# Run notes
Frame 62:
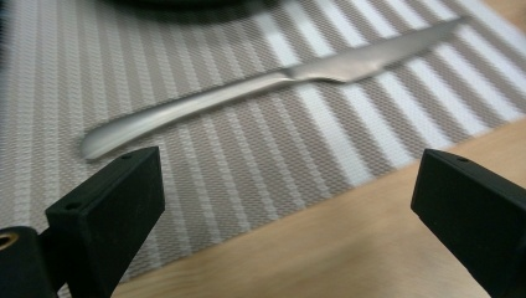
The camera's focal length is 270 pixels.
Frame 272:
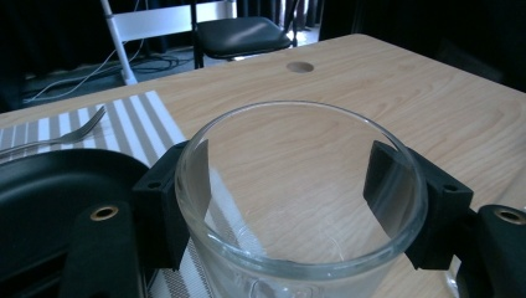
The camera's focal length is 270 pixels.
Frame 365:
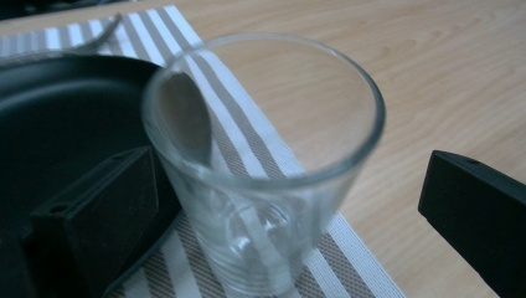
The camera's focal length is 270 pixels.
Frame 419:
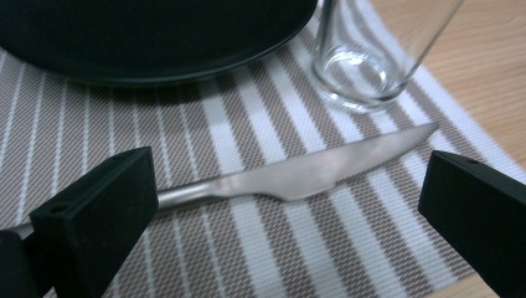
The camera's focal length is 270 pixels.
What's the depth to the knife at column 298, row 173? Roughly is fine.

about 13 cm

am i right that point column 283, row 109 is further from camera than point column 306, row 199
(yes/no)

yes

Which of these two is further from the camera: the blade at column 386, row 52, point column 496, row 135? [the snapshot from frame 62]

the blade at column 386, row 52

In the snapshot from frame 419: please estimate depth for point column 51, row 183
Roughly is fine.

about 12 cm

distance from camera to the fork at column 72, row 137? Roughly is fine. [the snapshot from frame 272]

about 31 cm

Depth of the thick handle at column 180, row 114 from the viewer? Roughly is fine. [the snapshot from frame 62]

about 14 cm

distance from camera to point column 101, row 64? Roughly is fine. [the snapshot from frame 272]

about 162 cm

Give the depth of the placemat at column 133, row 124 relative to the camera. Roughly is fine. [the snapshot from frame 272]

about 34 cm

